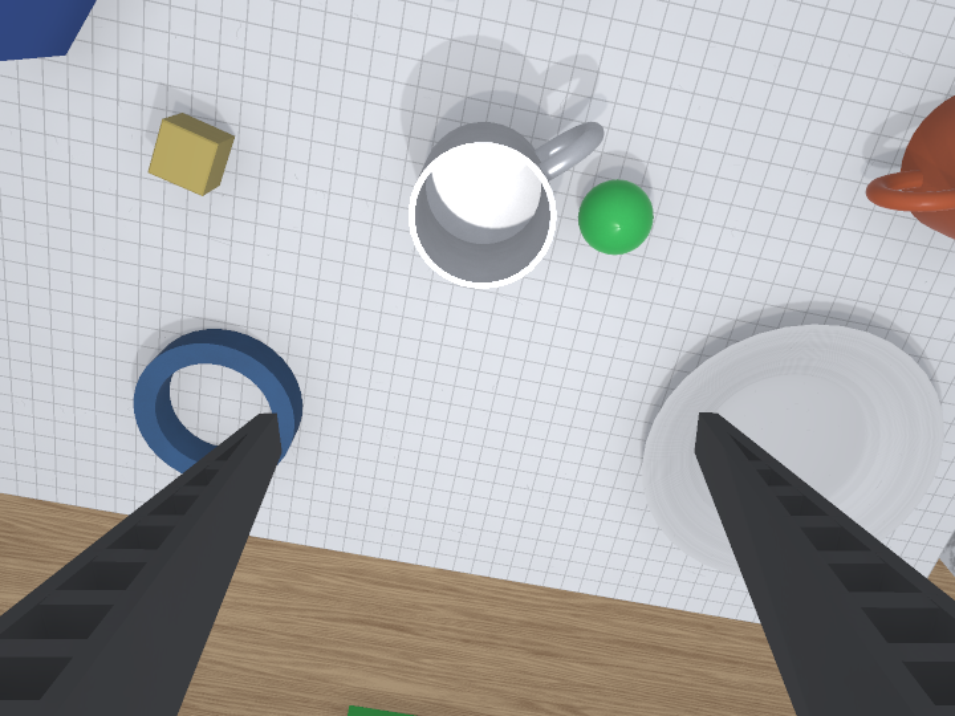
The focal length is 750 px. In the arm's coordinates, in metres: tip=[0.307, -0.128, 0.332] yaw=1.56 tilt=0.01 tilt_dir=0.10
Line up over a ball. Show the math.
Ball: pixel (616, 216)
Spot straight below the gripper: (488, 157)
Offset right in the image ≈ 0.069 m
Offset up in the image ≈ -0.026 m
Image right, in the arm's axes = (cos(yaw), sin(yaw)) = (cos(1.56), sin(1.56)) = (0.011, 1.000)
Image up, in the arm's axes = (-sin(yaw), cos(yaw)) = (-1.000, 0.011)
Move = offset right × image right + offset up × image up = 0.069 × (0.011, 1.000) + (-0.026) × (-1.000, 0.011) = (0.027, 0.069) m
New position = tip + move = (0.307, -0.128) + (0.027, 0.069) = (0.334, -0.059) m
Length of the move = √(0.027² + 0.069²) = 0.074 m
Lined up before the move (within 0.02 m)? 0.074 ≥ 0.02, so no
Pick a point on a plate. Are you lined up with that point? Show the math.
Plate: pixel (809, 422)
Spot straight below the gripper: (488, 157)
Offset right in the image ≈ 0.214 m
Offset up in the image ≈ -0.176 m
Image right, in the arm's axes = (cos(yaw), sin(yaw)) = (cos(1.56), sin(1.56)) = (0.011, 1.000)
Image up, in the arm's axes = (-sin(yaw), cos(yaw)) = (-1.000, 0.011)
Move = offset right × image right + offset up × image up = 0.214 × (0.011, 1.000) + (-0.176) × (-1.000, 0.011) = (0.178, 0.212) m
New position = tip + move = (0.307, -0.128) + (0.178, 0.212) = (0.485, 0.084) m
Length of the move = √(0.178² + 0.212²) = 0.277 m
Lined up (within 0.02 m)? 0.277 ≥ 0.02, so no
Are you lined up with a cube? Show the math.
Cube: pixel (190, 154)
Spot straight below the gripper: (488, 157)
Offset right in the image ≈ -0.164 m
Offset up in the image ≈ 0.008 m
Image right, in the arm's axes = (cos(yaw), sin(yaw)) = (cos(1.56), sin(1.56)) = (0.011, 1.000)
Image up, in the arm's axes = (-sin(yaw), cos(yaw)) = (-1.000, 0.011)
Move = offset right × image right + offset up × image up = -0.164 × (0.011, 1.000) + 0.008 × (-1.000, 0.011) = (-0.010, -0.164) m
New position = tip + move = (0.307, -0.128) + (-0.010, -0.164) = (0.297, -0.292) m
Length of the move = √((-0.010)² + (-0.164)²) = 0.164 m
Lined up (within 0.02 m)? 0.164 ≥ 0.02, so no
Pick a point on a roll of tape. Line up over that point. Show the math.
Roll of tape: pixel (220, 352)
Spot straight below the gripper: (488, 157)
Offset right in the image ≈ -0.168 m
Offset up in the image ≈ -0.114 m
Image right, in the arm's axes = (cos(yaw), sin(yaw)) = (cos(1.56), sin(1.56)) = (0.011, 1.000)
Image up, in the arm's axes = (-sin(yaw), cos(yaw)) = (-1.000, 0.011)
Move = offset right × image right + offset up × image up = -0.168 × (0.011, 1.000) + (-0.114) × (-1.000, 0.011) = (0.112, -0.169) m
New position = tip + move = (0.307, -0.128) + (0.112, -0.169) = (0.419, -0.297) m
Length of the move = √(0.112² + (-0.169)²) = 0.203 m
Lined up before the move (within 0.02 m)? 0.203 ≥ 0.02, so no
